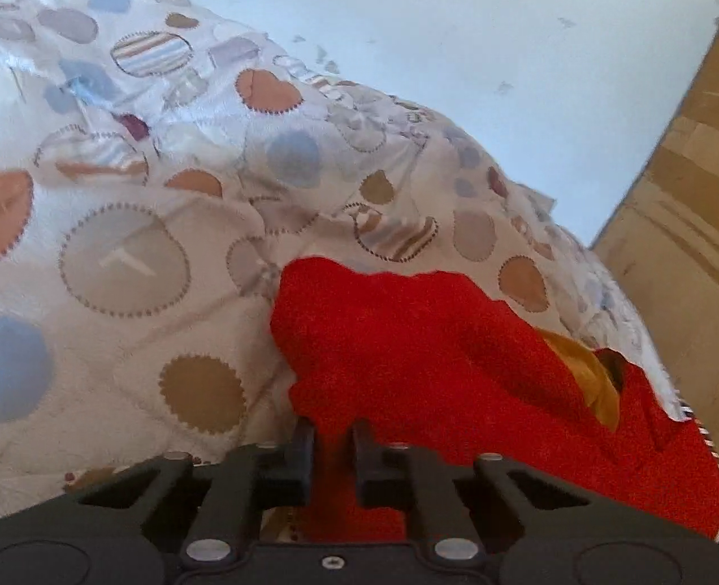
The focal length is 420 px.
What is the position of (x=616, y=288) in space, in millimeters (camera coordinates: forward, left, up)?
(585, -410, 14)

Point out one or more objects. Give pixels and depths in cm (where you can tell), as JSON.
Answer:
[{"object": "quilt", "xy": [103, 219], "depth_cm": 17.6}, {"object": "wooden wardrobe", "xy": [713, 219]}]

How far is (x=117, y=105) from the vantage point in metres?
0.253

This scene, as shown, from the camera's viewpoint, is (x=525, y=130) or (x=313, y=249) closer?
(x=313, y=249)

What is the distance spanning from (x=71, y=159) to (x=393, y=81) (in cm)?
109.7

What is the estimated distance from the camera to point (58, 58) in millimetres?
220

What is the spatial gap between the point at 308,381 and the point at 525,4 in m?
1.320

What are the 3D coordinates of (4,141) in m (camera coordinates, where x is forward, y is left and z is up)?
(0.153, 0.184, 0.085)

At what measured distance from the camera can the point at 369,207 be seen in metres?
0.335

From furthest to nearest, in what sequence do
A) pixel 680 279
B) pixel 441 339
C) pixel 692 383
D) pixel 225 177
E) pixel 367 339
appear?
pixel 680 279 → pixel 692 383 → pixel 225 177 → pixel 441 339 → pixel 367 339

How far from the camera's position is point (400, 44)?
3.460ft

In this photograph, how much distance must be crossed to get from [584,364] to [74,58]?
0.463m

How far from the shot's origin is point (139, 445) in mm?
124

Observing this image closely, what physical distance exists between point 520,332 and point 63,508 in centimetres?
23.8

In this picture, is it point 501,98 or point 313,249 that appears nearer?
point 313,249

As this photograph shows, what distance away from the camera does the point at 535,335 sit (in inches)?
9.65

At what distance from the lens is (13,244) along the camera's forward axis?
0.447 feet

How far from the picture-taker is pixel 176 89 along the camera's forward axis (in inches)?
11.27
